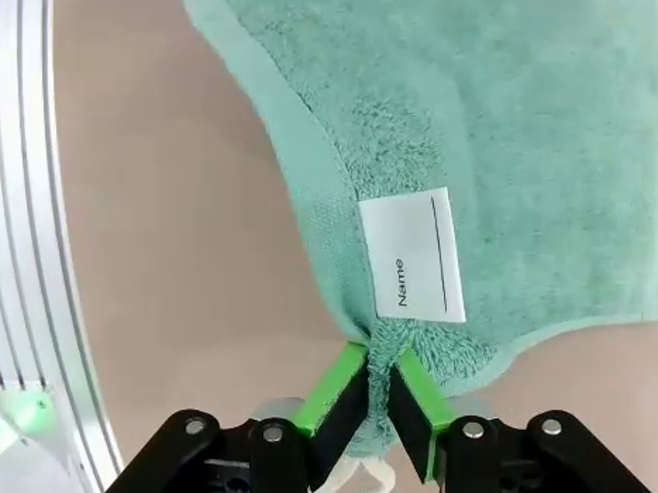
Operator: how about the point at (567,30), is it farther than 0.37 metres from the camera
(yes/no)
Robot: no
